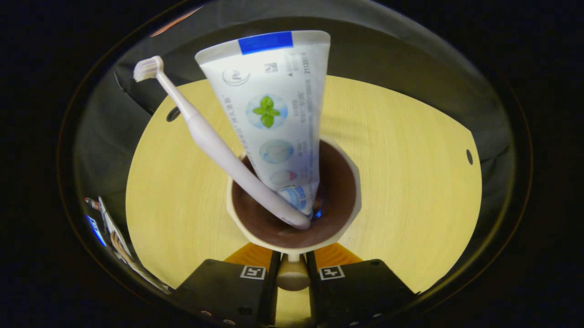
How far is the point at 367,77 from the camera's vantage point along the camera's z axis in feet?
0.93

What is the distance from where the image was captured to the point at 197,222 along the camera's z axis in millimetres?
169

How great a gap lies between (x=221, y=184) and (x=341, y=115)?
232mm

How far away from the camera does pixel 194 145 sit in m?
0.22

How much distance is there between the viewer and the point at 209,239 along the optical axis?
0.16 metres

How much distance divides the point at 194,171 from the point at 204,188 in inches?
1.62

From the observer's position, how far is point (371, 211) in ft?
0.57

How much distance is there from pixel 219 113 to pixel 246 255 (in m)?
0.27

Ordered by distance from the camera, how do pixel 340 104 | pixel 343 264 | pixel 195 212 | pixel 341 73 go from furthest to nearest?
pixel 341 73
pixel 340 104
pixel 195 212
pixel 343 264

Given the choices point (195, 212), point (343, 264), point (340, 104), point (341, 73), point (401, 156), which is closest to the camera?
point (343, 264)

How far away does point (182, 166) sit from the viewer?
0.20 metres

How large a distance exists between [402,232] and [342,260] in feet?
0.54

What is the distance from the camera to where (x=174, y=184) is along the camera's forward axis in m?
0.19

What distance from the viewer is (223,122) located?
23.4 cm

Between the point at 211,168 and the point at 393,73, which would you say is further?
the point at 393,73

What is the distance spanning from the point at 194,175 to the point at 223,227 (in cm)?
10.4

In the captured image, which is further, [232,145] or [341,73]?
[341,73]

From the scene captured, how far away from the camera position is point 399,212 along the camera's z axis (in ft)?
0.56

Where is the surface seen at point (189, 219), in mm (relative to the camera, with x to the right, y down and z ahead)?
(-157, 90, 170)

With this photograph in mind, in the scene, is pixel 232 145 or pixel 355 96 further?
pixel 355 96

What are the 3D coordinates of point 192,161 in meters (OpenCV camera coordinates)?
(-0.169, -0.013, 0.207)

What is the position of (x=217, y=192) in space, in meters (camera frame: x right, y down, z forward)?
(-0.106, 0.039, 0.187)

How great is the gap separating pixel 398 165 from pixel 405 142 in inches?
2.50
